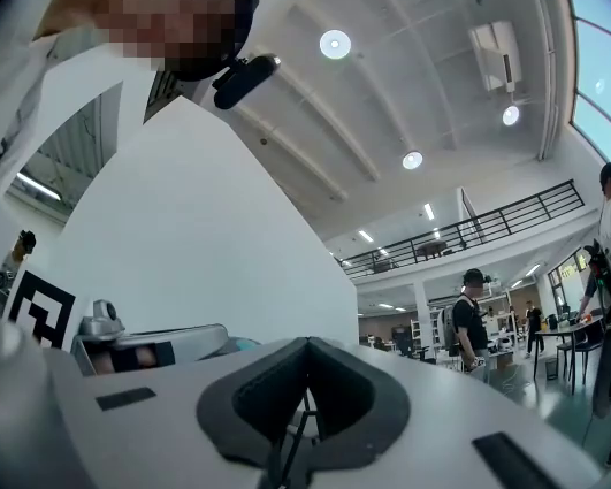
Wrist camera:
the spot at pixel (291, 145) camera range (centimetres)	477.5
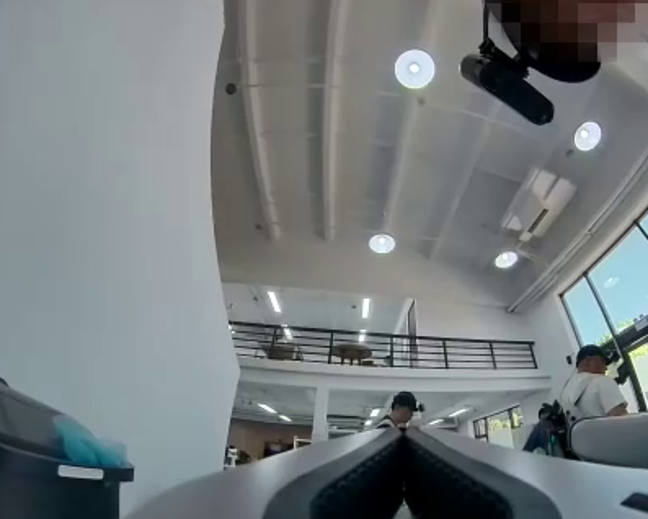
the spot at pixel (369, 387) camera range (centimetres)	429.6
